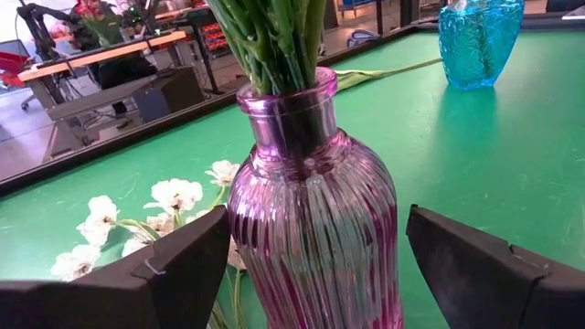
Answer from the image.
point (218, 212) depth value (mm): 99
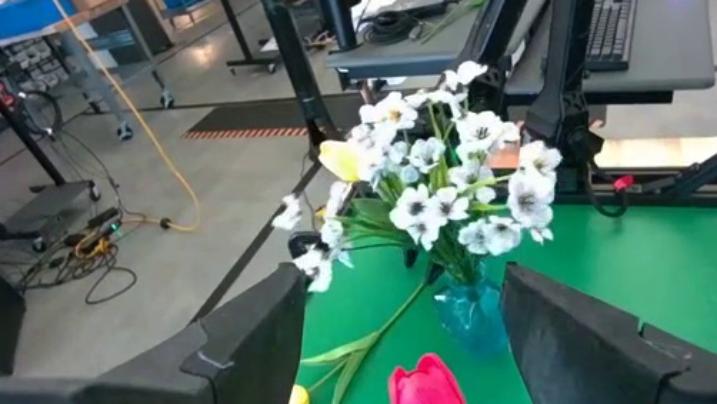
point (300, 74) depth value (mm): 2561
